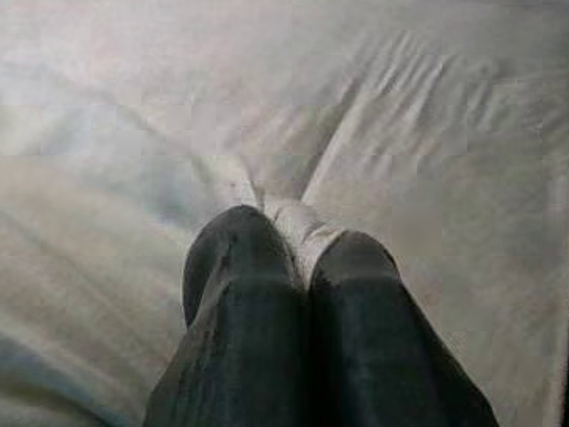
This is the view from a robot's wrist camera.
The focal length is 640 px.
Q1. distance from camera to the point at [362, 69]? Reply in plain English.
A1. The range from the camera to the point at [362, 69] is 986 mm.

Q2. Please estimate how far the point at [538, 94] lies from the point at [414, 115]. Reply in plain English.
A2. The point at [414, 115] lies at a distance from the point at [538, 94] of about 207 mm.

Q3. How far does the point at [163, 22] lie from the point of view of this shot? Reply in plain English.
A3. The scene depth at the point at [163, 22] is 1041 mm.

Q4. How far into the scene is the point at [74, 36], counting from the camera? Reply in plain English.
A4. The camera is separated from the point at [74, 36] by 982 mm.

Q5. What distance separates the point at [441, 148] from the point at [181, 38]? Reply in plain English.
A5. The segment joining the point at [441, 148] and the point at [181, 38] has a length of 445 mm.

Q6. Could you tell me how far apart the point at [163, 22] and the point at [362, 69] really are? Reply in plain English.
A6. Measured in 3D, the distance from the point at [163, 22] to the point at [362, 69] is 337 mm.

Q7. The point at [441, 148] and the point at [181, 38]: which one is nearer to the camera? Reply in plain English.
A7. Between the point at [181, 38] and the point at [441, 148], the nearer to the camera turns out to be the point at [441, 148].

